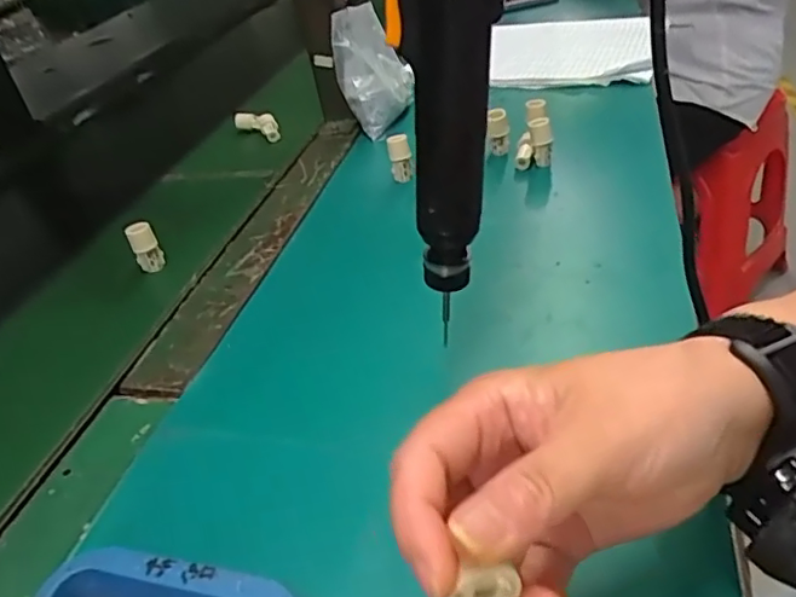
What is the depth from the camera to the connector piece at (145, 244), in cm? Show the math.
Opposite edges: (134, 222), (157, 272)
Physical size across the view ≈ 4.5 cm
Apparent size = √((157 − 134)² + (272 − 222)²) = 55 px
Focal length ≈ 670 px
Distance = focal length × physical size / apparent size = 670 × 4.5 / 55 = 54.8 cm
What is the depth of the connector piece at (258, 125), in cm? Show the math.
Opposite edges: (233, 116), (280, 135)
Physical size across the view ≈ 5.8 cm
Apparent size = √((280 − 233)² + (135 − 116)²) = 51 px
Distance = focal length × physical size / apparent size = 670 × 5.8 / 51 = 76.2 cm
